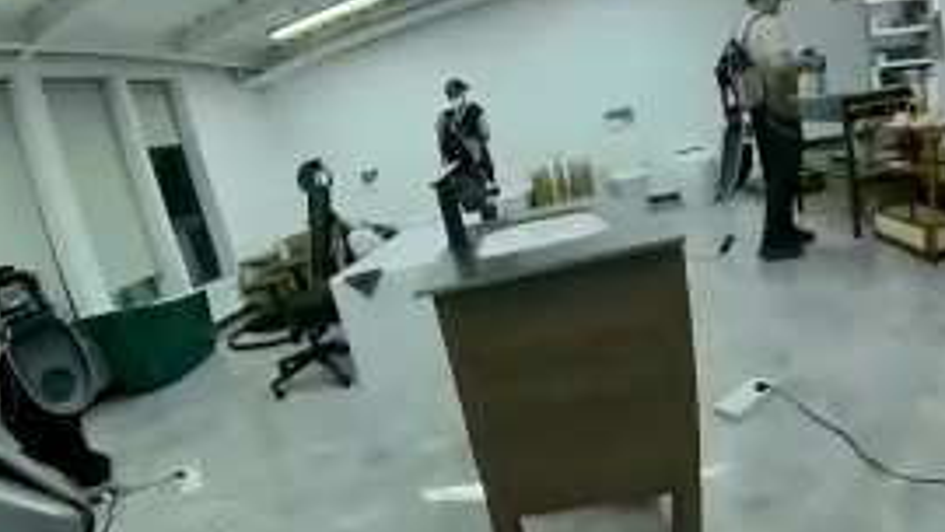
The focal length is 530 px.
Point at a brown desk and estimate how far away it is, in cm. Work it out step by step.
Location: (572, 369)
Opposite edges: (461, 403), (697, 375)
Apparent size = sqrt((697 - 461)^2 + (403 - 375)^2) = 238 px
Actual size ≈ 45.9 cm
Distance from the camera = focal length * actual size / apparent size = 530 * 45.9 / 238 = 102.2 cm
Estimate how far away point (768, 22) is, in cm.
243.5
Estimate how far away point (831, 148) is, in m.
3.535
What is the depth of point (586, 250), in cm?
91.5
